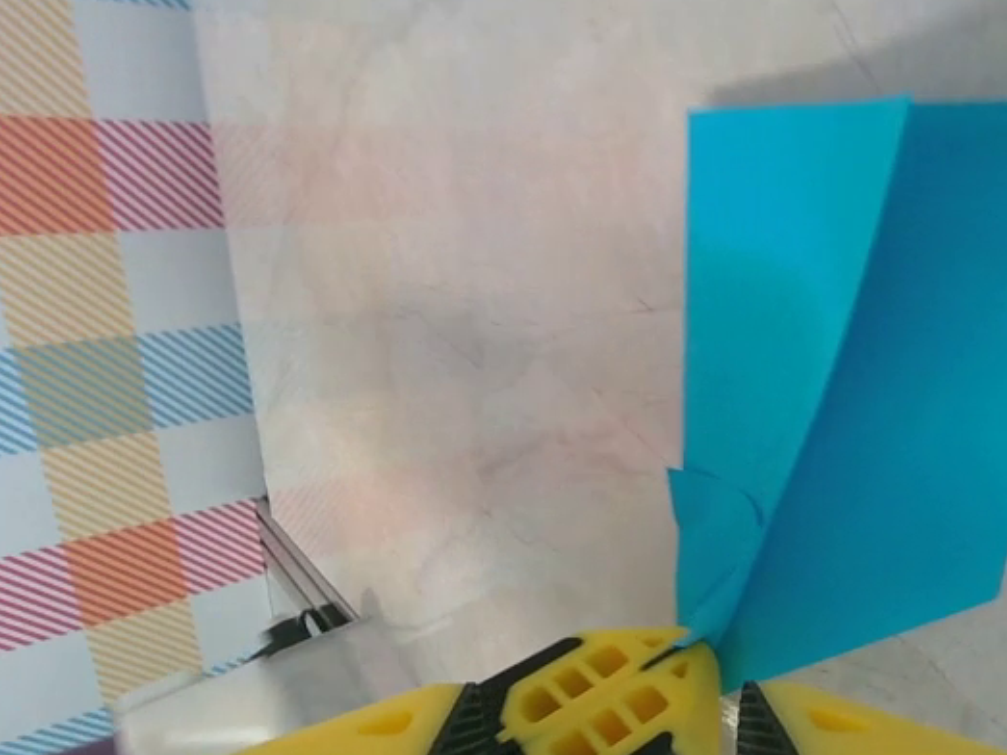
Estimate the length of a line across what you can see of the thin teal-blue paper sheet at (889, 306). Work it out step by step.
Actual size ≈ 12.3 cm
Opposite edges: (872, 640), (901, 98)
Apparent size = √((901 − 872)² + (640 − 98)²) = 543 px
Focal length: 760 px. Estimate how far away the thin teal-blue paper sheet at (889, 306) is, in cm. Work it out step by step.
Distance from the camera = focal length × actual size ÷ apparent size = 760 × 12.3 ÷ 543 = 17.2 cm
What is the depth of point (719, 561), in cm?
22.5
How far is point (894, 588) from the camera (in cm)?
17.7
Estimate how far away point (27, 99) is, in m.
0.576
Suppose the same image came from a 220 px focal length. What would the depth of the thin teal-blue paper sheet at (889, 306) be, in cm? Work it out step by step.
Distance from the camera = focal length × actual size ÷ apparent size = 220 × 12.3 ÷ 543 = 5.0 cm
